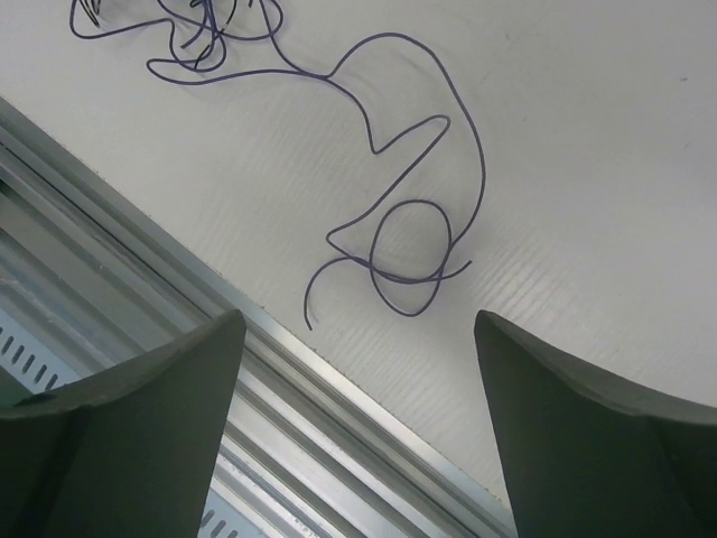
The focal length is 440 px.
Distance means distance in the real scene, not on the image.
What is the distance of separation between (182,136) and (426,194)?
168 millimetres

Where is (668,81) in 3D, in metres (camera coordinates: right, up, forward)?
(0.178, 0.107, 0.251)

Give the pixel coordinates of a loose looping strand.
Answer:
(392,202)

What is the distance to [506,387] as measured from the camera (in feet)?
0.389

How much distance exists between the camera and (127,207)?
1.003 ft

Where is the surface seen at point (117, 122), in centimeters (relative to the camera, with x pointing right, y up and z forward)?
(-16.8, 10.0, 30.0)

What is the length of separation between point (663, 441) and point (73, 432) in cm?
8.2

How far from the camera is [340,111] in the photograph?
10.95 inches

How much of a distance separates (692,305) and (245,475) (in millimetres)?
312

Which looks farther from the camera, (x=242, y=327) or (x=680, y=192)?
(x=680, y=192)

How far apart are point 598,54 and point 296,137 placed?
0.188 m

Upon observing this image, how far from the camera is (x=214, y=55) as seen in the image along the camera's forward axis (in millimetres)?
286

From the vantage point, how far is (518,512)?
0.110 metres

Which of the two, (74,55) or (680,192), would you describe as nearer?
(680,192)

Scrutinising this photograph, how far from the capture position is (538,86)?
261 millimetres

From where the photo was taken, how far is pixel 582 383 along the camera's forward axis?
8.4 cm

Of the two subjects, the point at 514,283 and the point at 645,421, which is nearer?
the point at 645,421

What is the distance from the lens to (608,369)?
0.883 feet
